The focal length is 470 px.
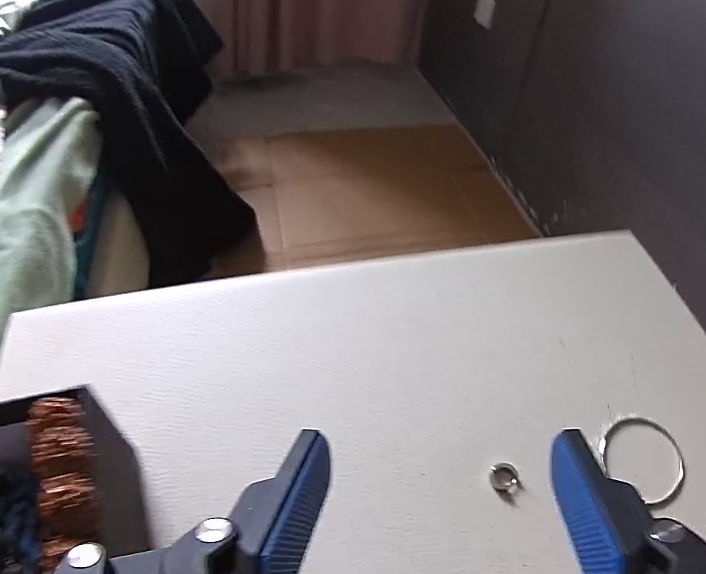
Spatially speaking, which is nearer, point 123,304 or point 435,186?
point 123,304

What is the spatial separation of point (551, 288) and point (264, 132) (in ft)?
3.625

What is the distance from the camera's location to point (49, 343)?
227mm

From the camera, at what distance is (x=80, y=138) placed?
44.0 centimetres

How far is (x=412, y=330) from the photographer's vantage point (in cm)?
24.3

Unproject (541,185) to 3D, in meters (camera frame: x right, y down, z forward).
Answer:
(0.406, -0.227, 0.954)

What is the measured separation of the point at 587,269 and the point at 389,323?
139 mm

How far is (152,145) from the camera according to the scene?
58.9 cm

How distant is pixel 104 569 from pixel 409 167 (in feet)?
3.721

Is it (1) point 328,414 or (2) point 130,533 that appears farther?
(1) point 328,414

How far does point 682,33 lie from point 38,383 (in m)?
0.840

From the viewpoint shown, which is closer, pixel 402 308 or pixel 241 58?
pixel 402 308

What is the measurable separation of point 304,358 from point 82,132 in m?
0.415

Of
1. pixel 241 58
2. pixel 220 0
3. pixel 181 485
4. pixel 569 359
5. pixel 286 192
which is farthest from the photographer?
pixel 241 58

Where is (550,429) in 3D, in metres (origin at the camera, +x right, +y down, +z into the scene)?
(0.094, 0.069, 0.204)

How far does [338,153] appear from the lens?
1158 mm

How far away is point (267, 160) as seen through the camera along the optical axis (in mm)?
1129

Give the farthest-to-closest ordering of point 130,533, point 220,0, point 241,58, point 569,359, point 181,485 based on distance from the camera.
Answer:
point 241,58
point 220,0
point 569,359
point 181,485
point 130,533

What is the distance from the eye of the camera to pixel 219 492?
0.182m

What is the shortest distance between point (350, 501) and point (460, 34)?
1.363 meters

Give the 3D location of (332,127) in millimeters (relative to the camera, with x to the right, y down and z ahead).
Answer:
(-68, -440, 1250)

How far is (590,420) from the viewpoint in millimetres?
207

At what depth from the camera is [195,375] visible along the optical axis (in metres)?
0.220
